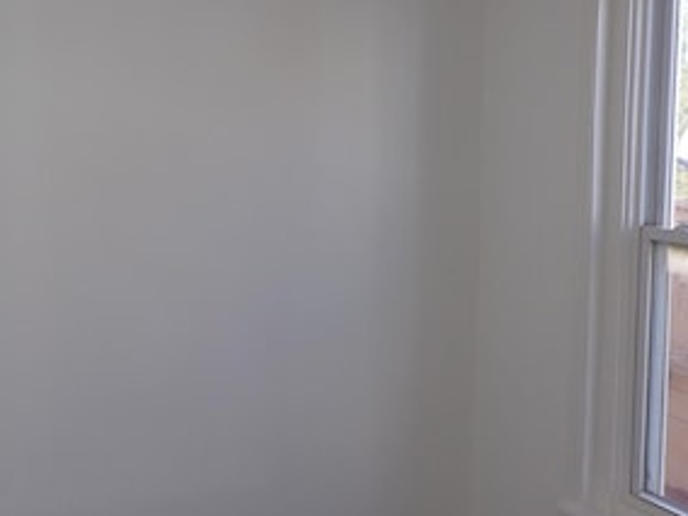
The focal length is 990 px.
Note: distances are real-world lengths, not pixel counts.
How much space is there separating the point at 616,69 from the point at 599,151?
239mm

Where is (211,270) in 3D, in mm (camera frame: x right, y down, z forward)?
(-395, 37, 3079)

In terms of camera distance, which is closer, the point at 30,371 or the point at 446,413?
the point at 30,371

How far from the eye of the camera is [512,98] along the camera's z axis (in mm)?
3227

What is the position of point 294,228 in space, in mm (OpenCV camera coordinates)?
(-151, -92, 3173)

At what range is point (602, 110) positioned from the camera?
2.82m

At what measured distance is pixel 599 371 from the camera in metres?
2.90

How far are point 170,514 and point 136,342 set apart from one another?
0.54 metres

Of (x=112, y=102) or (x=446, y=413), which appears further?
(x=446, y=413)

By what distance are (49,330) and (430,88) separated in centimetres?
142

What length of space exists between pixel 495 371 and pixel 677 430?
0.77m

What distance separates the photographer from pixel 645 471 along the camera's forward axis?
2833 mm

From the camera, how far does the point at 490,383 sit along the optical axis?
3.39 metres

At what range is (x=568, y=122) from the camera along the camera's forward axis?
9.69 ft

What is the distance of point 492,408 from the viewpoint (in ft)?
11.1

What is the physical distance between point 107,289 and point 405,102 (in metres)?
1.12

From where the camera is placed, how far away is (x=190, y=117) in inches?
119

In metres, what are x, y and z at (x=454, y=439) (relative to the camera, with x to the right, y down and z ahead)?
(0.39, 0.64, 3.46)

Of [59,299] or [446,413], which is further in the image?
[446,413]

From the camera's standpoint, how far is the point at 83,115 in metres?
2.90

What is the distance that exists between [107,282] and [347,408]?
0.88 meters
